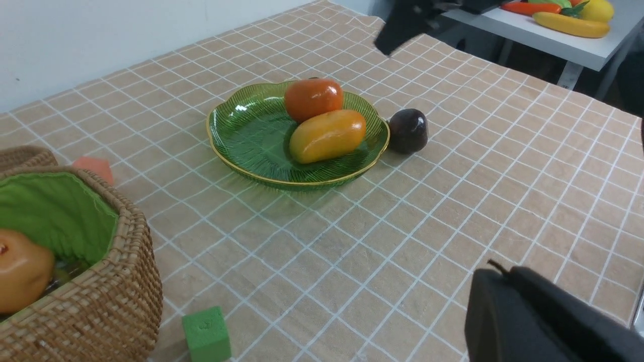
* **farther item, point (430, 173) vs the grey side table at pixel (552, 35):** the grey side table at pixel (552, 35)
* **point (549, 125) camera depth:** 79 centimeters
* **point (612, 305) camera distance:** 50 centimeters
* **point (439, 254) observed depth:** 54 centimeters
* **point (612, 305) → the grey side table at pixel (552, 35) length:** 89 centimeters
